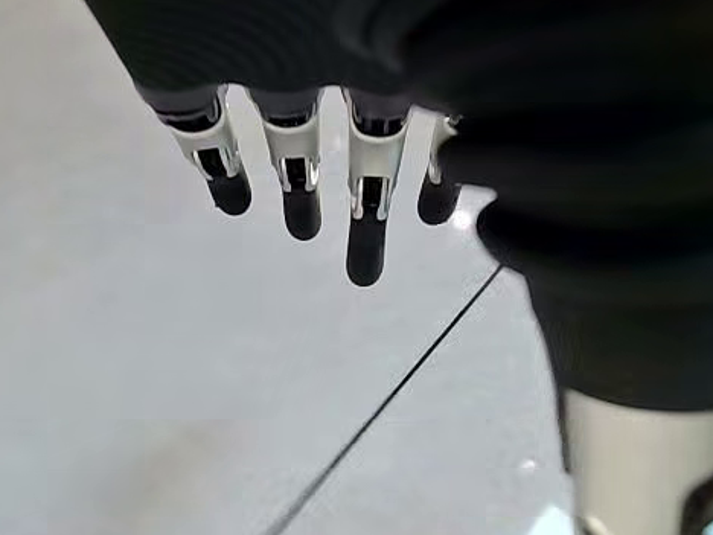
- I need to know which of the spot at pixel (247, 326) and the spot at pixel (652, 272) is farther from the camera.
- the spot at pixel (247, 326)
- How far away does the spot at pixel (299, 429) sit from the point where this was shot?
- about 499 mm
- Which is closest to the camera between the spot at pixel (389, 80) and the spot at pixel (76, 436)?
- the spot at pixel (389, 80)
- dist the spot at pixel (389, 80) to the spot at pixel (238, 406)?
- about 491 mm
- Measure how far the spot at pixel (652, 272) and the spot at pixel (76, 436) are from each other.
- about 555 mm
